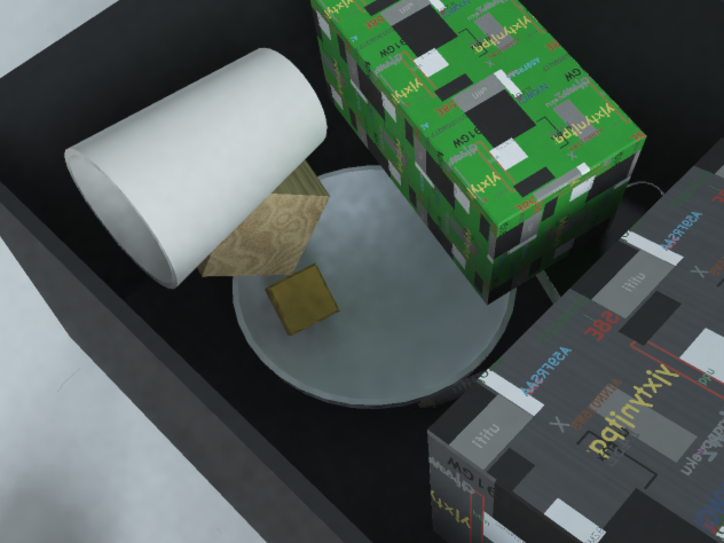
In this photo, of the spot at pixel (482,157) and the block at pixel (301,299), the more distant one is the block at pixel (301,299).
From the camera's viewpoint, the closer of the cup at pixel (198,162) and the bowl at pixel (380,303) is the cup.
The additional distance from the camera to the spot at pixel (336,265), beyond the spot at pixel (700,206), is 18 centimetres.
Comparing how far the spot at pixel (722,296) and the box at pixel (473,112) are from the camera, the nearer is the spot at pixel (722,296).
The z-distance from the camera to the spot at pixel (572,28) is 42 centimetres.
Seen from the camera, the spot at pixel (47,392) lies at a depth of 46 centimetres.
